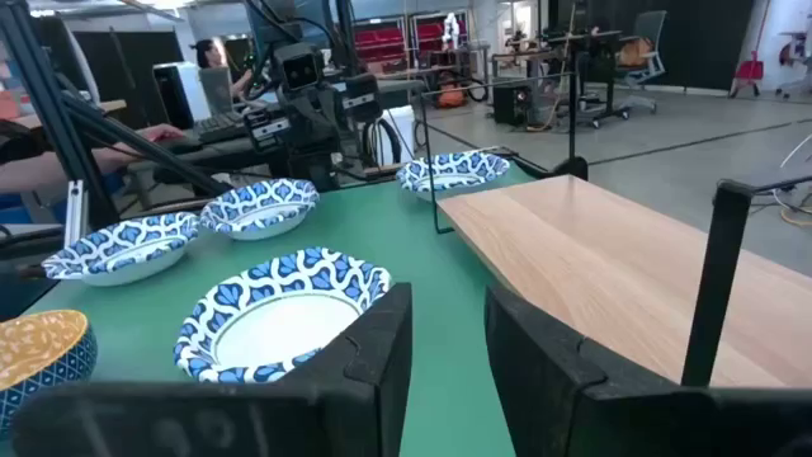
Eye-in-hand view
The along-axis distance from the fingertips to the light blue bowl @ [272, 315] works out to 255 millimeters.
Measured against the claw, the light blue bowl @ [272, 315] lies left.
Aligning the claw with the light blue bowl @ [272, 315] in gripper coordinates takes 150 millimeters left and 167 millimeters down.
